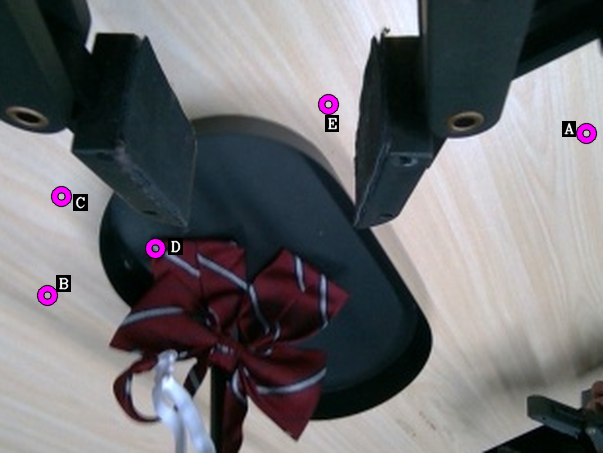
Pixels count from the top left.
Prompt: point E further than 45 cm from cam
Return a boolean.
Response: false

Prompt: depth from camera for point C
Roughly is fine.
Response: 26 cm

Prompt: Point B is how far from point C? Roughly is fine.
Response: 8 cm

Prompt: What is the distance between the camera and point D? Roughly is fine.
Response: 27 cm

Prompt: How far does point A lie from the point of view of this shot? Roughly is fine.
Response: 29 cm

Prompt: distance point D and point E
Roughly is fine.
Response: 14 cm

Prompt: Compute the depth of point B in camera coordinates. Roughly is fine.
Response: 30 cm

